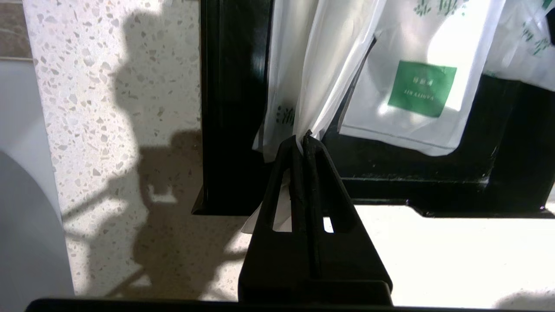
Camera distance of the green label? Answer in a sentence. It's 0.158 meters away.
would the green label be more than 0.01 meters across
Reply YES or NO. YES
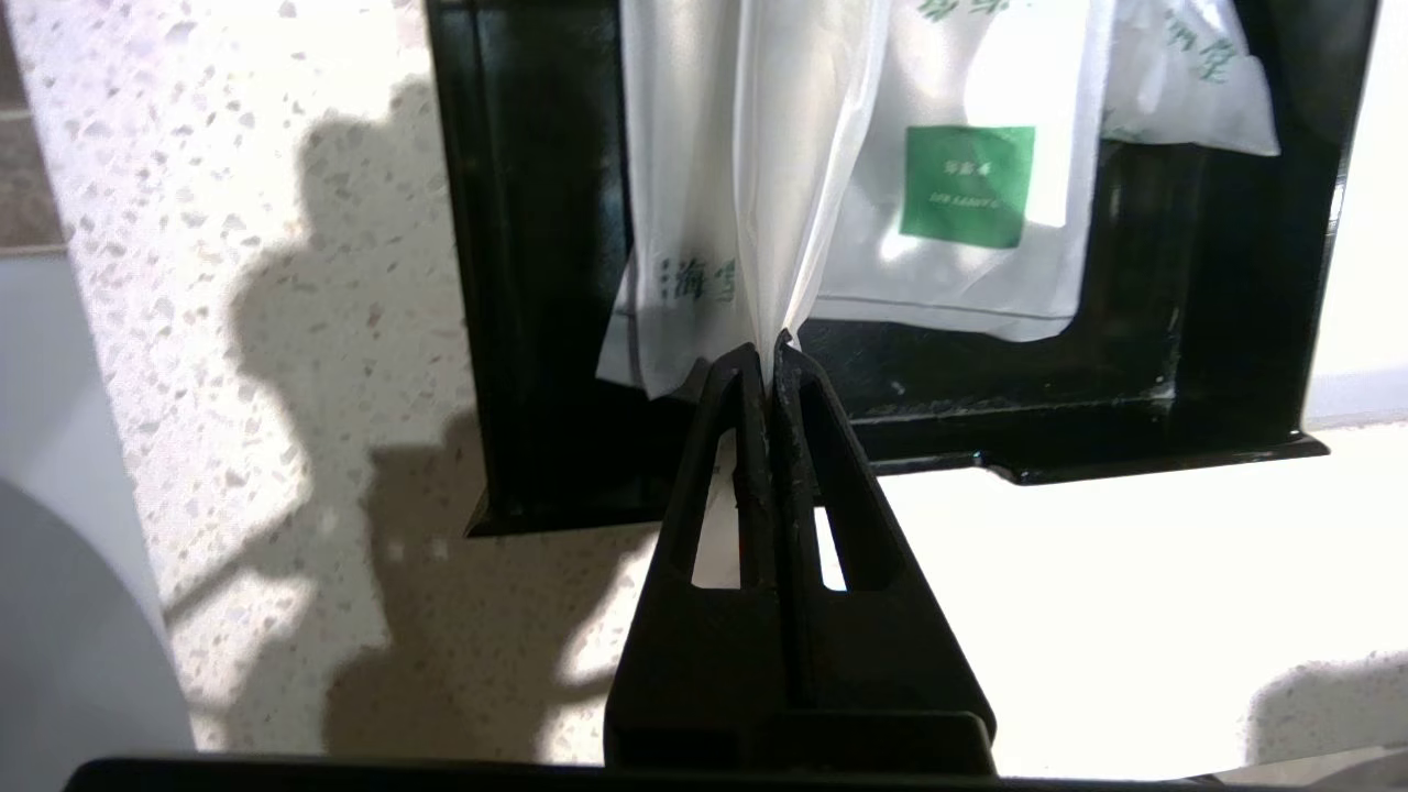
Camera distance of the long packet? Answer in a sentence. It's 0.144 meters away.
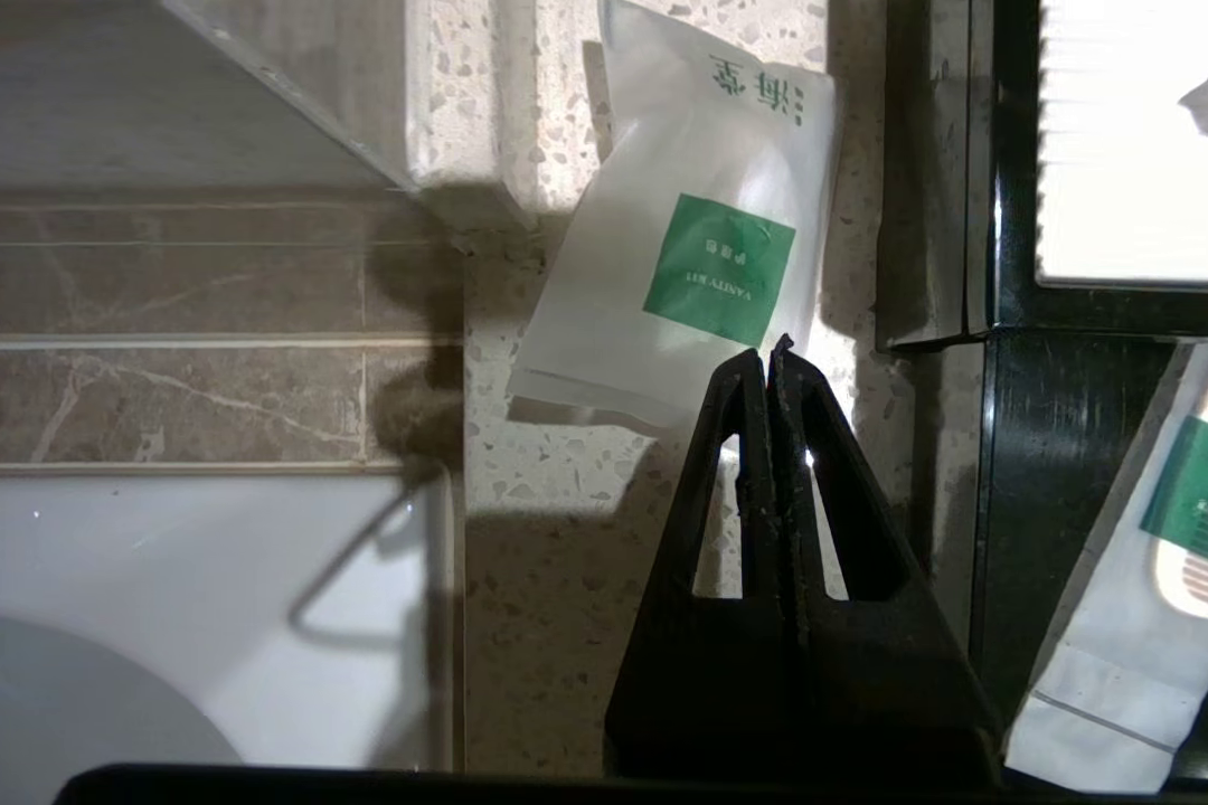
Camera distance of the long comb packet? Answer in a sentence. It's 0.168 meters away.
